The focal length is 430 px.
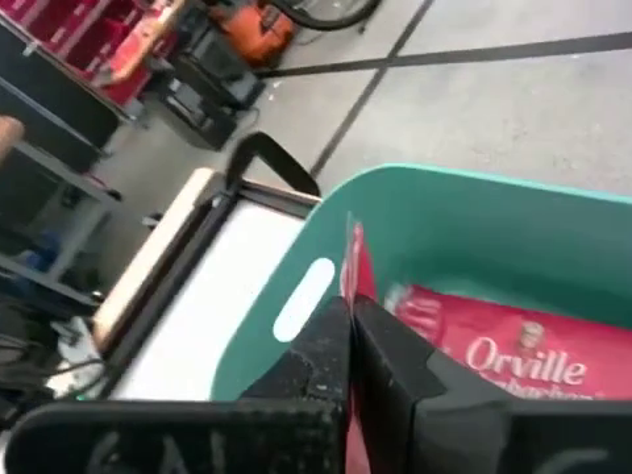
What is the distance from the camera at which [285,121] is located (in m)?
2.384

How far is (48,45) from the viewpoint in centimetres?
340.9

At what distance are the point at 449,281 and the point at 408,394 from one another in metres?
0.257

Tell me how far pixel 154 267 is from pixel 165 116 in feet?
7.971

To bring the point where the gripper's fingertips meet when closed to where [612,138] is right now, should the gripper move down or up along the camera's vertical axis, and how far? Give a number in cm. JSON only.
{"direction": "up", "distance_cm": 28.8}

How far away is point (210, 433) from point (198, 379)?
1.442ft

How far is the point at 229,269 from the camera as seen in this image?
50.4 cm

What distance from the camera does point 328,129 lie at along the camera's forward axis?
2069mm

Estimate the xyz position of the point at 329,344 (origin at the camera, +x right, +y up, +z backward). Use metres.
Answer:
(0.002, -0.019, -0.076)

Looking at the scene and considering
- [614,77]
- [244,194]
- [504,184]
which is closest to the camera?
[504,184]

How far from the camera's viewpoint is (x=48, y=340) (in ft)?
7.966

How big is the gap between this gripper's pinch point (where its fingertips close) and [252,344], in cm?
16.2

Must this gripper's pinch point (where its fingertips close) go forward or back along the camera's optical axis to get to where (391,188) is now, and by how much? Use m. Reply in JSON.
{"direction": "forward", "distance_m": 0.145}

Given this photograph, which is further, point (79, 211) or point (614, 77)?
point (79, 211)

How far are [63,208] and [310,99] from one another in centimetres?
189.1

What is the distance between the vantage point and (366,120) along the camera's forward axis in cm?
192.7

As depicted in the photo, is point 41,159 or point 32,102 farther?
point 32,102

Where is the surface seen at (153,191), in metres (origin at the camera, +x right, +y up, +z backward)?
(-1.153, 0.321, -2.972)

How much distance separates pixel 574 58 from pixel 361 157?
0.805 meters

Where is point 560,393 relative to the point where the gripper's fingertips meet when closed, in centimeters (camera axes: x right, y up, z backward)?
(11.3, -5.7, -10.1)

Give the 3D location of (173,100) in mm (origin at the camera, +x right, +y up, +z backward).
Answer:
(-862, 820, -2532)

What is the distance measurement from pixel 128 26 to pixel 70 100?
92.4 centimetres

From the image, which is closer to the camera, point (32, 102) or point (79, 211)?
point (79, 211)

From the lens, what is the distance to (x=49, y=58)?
136.97 inches

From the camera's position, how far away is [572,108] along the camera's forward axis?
4.324 feet

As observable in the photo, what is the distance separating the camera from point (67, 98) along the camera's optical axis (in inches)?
146.93

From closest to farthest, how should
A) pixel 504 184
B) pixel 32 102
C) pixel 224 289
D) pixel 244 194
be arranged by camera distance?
pixel 504 184 → pixel 224 289 → pixel 244 194 → pixel 32 102
